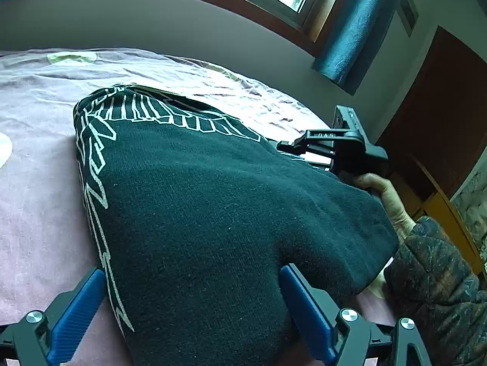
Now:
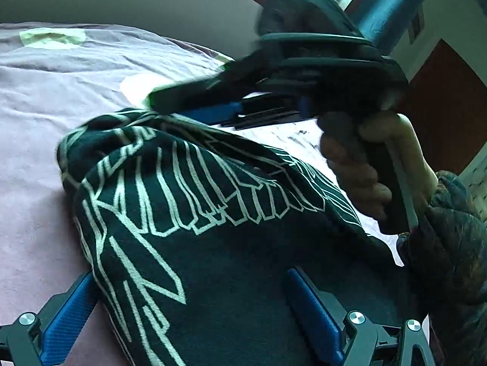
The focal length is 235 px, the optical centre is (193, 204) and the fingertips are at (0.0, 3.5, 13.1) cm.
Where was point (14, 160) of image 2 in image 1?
[44, 122]
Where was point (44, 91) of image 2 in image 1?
[65, 90]
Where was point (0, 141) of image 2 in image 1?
[35, 114]
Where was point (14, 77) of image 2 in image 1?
[45, 82]
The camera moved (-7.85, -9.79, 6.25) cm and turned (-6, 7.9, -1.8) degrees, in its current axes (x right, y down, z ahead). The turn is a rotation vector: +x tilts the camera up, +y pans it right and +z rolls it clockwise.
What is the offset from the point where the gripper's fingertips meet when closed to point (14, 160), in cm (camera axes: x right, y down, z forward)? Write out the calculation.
Match in image 1: (44, 122)
Lens distortion: too large to triangulate
Depth ≈ 13.5 cm
Right of the camera ≈ -13.2 cm
Down from the camera ≈ -3.3 cm
From the fingertips = (right, down, depth) - fingertips = (-13.2, -3.3, 13.5) - (0.0, 3.5, 13.1) = (-13.2, -6.8, 0.4) cm
Would closing now pinch that exact spot? no
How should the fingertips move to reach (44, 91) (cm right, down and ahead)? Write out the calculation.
Match in image 1: (65, 90)
Lens distortion: too large to triangulate
Depth ≈ 17.9 cm
Right of the camera ≈ -14.7 cm
Down from the camera ≈ -11.2 cm
From the fingertips = (right, down, depth) - fingertips = (-14.7, -11.2, 17.9) - (0.0, 3.5, 13.1) = (-14.7, -14.7, 4.8) cm
Would closing now pinch that exact spot? no
